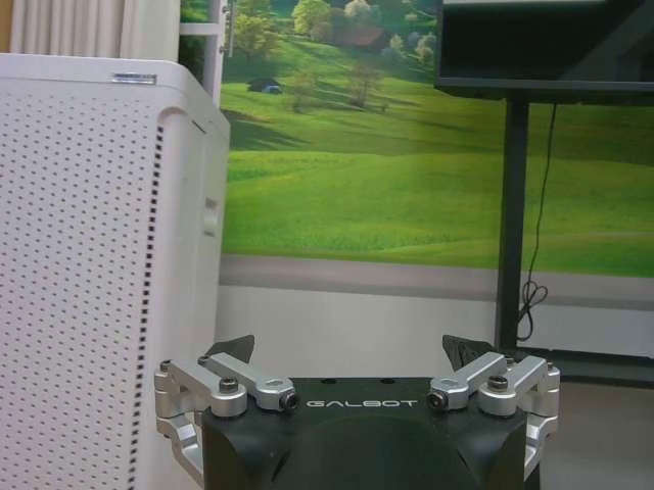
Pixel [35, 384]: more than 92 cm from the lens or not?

nope

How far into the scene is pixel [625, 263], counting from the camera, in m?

1.03 m

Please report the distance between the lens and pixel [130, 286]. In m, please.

0.60 m

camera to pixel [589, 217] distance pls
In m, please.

1.04 m

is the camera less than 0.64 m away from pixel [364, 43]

nope

